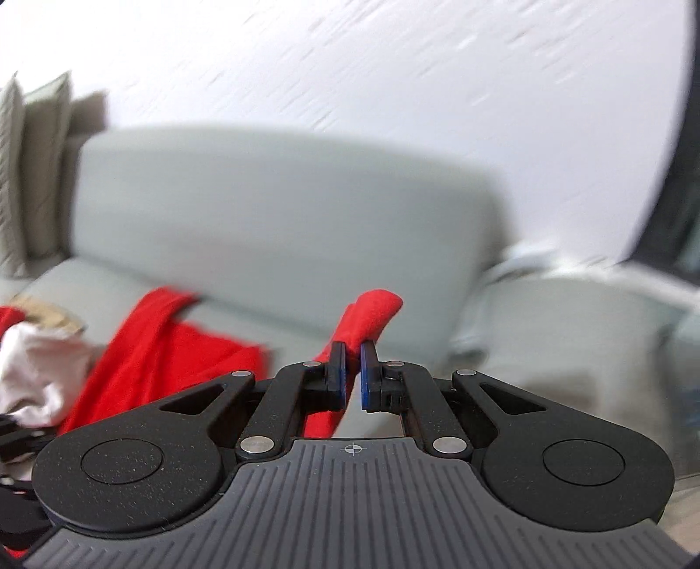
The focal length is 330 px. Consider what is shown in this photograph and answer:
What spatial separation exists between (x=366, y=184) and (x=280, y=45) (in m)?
0.27

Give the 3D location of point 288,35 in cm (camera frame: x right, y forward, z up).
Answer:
(-10.7, 38.0, 37.2)

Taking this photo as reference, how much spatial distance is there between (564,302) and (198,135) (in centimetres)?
64.1

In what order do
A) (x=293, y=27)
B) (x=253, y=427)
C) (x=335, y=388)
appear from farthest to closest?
1. (x=293, y=27)
2. (x=335, y=388)
3. (x=253, y=427)

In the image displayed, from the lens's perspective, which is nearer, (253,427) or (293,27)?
(253,427)

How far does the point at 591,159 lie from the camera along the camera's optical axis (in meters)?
0.40

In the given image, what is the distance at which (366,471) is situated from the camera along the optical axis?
0.05m

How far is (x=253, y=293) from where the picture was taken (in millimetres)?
483

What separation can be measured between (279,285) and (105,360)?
0.30m

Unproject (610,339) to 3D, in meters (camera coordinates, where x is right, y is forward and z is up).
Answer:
(0.349, 0.347, -0.080)

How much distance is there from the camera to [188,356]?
0.41 meters

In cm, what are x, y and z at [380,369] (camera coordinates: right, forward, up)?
(0.7, 10.3, -2.8)

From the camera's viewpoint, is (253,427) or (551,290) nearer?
(253,427)

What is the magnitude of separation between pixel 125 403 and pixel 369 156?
48.0 centimetres

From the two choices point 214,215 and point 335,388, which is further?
point 214,215

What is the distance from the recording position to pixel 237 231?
455 mm

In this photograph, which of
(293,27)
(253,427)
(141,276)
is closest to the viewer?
(253,427)

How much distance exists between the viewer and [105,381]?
0.34 m

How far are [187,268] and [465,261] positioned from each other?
17.14 inches

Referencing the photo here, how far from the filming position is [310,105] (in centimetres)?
44.8

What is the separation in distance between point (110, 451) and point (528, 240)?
1.948 ft

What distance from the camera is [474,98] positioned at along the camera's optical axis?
39.2 centimetres

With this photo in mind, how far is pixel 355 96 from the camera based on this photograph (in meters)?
0.43
